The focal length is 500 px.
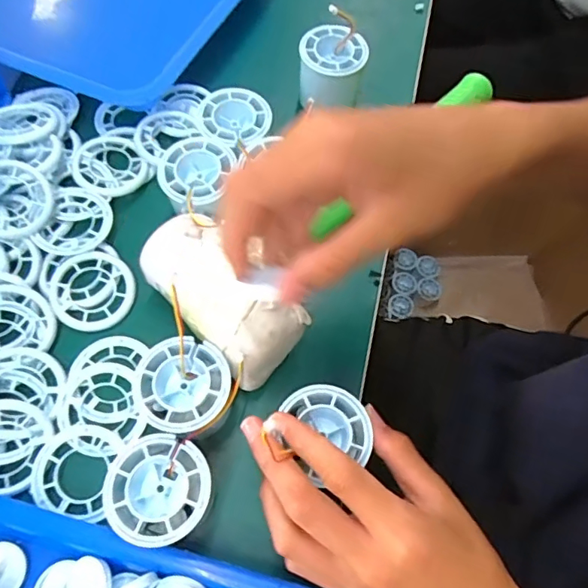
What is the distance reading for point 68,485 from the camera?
30.7cm

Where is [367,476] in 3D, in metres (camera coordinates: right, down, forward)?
(0.038, 0.094, 0.256)

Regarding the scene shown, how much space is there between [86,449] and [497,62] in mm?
806

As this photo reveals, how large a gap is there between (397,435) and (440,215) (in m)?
0.133

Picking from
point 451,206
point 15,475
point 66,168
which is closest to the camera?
point 451,206

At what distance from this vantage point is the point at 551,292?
124.1cm

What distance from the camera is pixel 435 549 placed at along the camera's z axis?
0.242 metres

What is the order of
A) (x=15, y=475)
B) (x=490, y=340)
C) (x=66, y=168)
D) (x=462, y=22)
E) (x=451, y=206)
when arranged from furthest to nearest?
(x=462, y=22), (x=490, y=340), (x=66, y=168), (x=15, y=475), (x=451, y=206)

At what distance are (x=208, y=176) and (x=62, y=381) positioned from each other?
0.563 feet

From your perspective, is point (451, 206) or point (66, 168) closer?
point (451, 206)

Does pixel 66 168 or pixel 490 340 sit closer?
pixel 66 168

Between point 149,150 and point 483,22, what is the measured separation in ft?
2.466

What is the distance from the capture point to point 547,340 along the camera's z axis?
511 millimetres

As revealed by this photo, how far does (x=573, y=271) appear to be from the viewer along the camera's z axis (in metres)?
1.201

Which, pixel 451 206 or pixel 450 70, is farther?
pixel 450 70

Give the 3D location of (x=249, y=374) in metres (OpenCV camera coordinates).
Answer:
(-0.028, 0.049, 0.306)

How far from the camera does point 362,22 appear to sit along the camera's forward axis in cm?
50.7

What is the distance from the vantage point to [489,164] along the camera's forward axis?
223 millimetres

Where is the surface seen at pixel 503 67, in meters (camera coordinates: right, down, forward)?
(0.331, -0.359, 0.787)

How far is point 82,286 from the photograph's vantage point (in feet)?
1.180

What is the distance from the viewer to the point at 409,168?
21.5 cm

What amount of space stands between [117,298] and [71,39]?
41.9cm

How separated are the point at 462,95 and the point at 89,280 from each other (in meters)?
0.347
